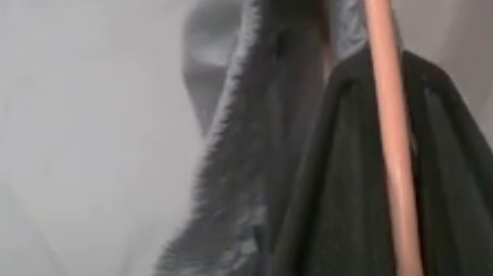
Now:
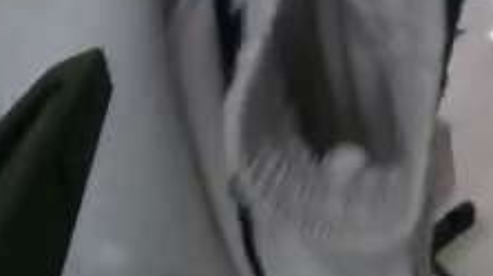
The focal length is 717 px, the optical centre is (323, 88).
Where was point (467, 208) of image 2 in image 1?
out of view
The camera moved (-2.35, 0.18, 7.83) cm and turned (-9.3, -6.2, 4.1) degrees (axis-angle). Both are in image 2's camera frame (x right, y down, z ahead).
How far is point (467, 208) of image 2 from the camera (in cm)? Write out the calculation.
Match in image 1: out of view, so can't triangulate
Depth: about 128.3 cm
